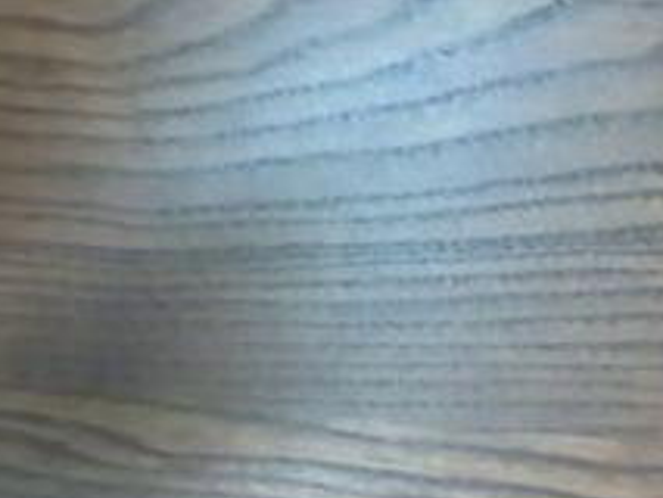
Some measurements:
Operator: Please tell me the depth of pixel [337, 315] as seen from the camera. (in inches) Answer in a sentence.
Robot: It's roughly 10.9 inches from the lens.
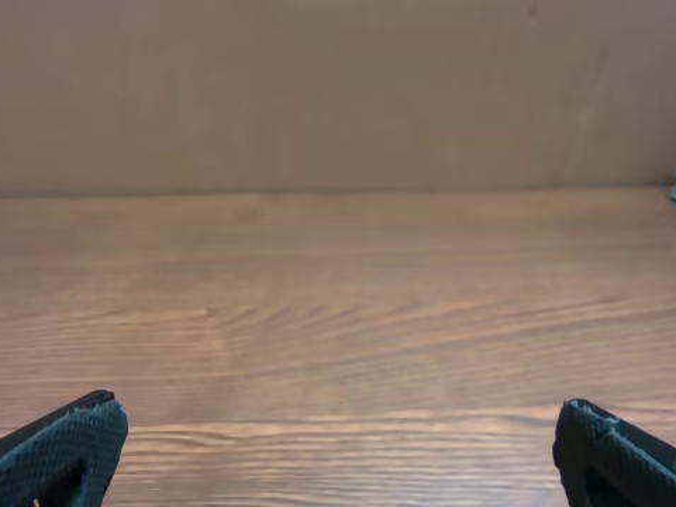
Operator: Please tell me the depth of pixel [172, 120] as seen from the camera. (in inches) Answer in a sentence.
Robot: It's roughly 22.0 inches from the lens.
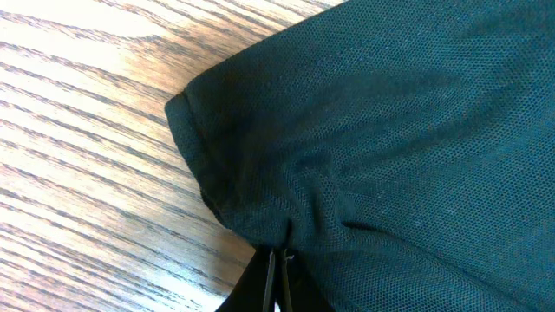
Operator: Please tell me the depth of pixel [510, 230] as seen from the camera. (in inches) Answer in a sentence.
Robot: It's roughly 3.7 inches from the lens.
